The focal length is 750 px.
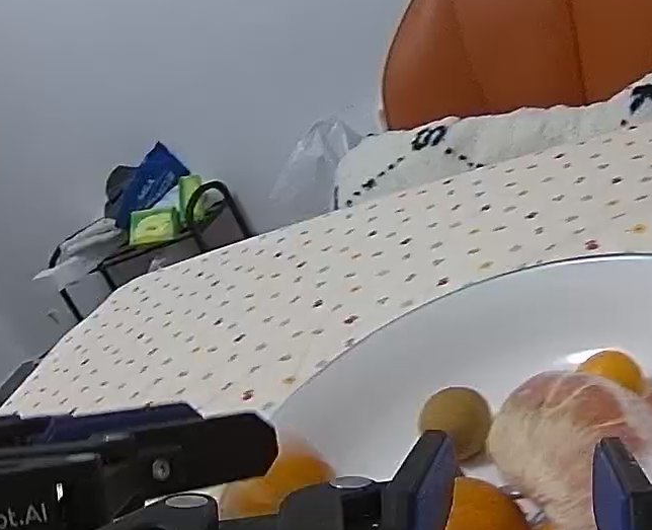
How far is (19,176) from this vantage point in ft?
7.994

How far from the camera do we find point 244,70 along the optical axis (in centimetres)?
196.1

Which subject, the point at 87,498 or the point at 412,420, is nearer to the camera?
the point at 87,498

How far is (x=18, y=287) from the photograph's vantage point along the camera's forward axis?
271.5 cm

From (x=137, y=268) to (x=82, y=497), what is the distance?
2.155 metres

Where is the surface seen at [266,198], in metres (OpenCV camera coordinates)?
(-0.170, -0.186, 2.130)

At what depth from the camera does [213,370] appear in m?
0.457

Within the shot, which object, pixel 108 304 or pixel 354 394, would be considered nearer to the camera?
pixel 354 394

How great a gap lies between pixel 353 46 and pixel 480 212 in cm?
143.5

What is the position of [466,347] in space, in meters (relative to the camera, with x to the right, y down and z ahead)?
(0.056, 0.033, 0.299)

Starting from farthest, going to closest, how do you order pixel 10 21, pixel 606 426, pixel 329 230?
pixel 10 21 → pixel 329 230 → pixel 606 426

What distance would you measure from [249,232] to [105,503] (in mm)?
2065

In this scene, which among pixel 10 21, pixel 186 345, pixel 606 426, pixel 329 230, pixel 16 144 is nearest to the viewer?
pixel 606 426

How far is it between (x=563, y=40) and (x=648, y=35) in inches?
5.04

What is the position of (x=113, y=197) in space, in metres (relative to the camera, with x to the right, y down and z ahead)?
(-0.635, -0.195, 2.173)

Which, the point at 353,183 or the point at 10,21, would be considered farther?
the point at 10,21

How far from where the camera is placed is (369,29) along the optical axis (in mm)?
1790

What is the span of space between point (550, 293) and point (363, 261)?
0.709ft

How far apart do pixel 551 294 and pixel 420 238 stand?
0.657ft

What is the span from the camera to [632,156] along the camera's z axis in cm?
44.7

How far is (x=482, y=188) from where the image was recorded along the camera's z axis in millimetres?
515

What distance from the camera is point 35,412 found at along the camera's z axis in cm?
54.6

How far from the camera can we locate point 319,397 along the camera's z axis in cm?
29.8
